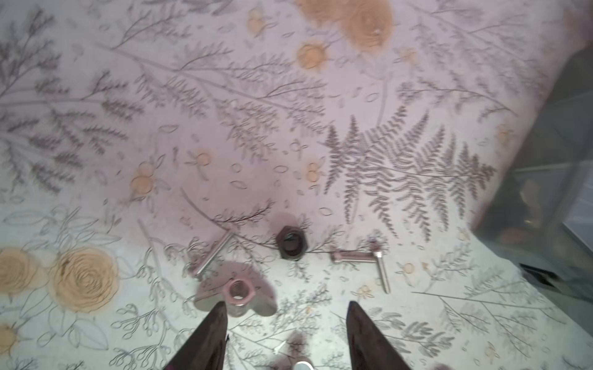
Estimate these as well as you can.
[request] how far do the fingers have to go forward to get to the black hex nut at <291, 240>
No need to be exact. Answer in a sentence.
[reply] Moving straight along its axis, the tool tip reaches the level of the black hex nut at <291, 240> after 0.06 m.
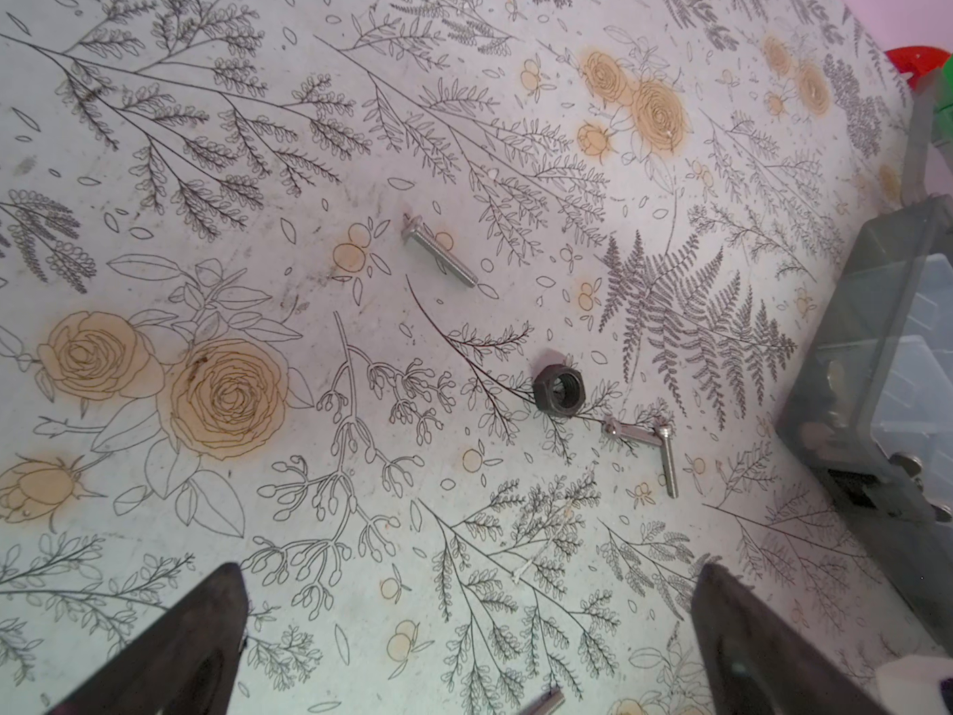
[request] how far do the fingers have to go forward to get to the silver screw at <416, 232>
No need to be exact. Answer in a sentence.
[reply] Moving straight along its axis, the tool tip reaches the level of the silver screw at <416, 232> after 0.13 m.
